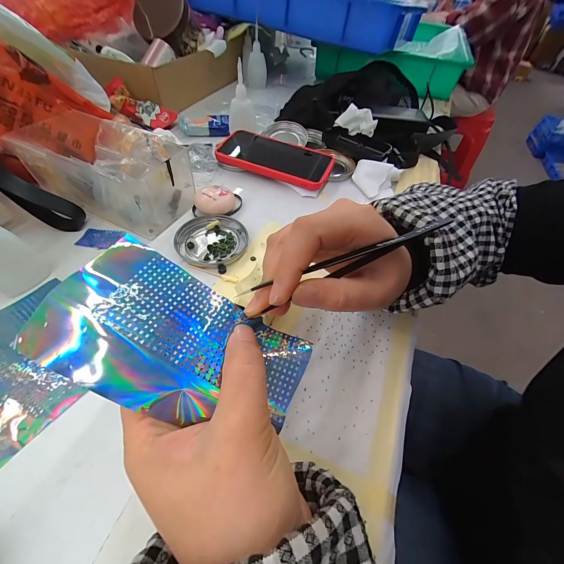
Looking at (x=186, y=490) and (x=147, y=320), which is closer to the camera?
(x=186, y=490)

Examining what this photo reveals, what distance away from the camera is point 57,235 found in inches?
11.58

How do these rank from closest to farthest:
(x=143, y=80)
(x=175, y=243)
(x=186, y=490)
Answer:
(x=186, y=490)
(x=175, y=243)
(x=143, y=80)

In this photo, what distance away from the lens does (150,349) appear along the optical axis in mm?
120

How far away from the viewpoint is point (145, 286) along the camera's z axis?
137 mm

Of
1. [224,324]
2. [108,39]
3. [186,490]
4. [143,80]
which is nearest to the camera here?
[186,490]

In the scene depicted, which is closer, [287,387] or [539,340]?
[287,387]

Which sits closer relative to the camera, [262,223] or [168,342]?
[168,342]

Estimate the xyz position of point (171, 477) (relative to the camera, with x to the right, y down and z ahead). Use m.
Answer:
(-0.045, 0.079, 0.106)

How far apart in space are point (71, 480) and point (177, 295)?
5.61 inches

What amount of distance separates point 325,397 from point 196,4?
875 millimetres

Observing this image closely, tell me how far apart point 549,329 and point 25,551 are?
150.6cm

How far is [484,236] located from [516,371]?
3.834 feet

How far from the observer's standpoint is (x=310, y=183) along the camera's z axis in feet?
1.173

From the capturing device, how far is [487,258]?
0.857ft

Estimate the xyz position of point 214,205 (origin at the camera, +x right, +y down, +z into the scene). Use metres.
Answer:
(-0.090, -0.102, 0.349)

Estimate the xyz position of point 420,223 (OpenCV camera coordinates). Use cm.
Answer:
(10.1, -4.3, 19.3)

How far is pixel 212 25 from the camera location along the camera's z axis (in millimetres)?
531

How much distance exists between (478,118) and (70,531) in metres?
2.110

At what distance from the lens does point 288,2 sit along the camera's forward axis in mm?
480

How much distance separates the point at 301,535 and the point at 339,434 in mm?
116

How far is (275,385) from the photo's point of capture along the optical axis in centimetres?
14.3

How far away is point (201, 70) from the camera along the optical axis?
530mm
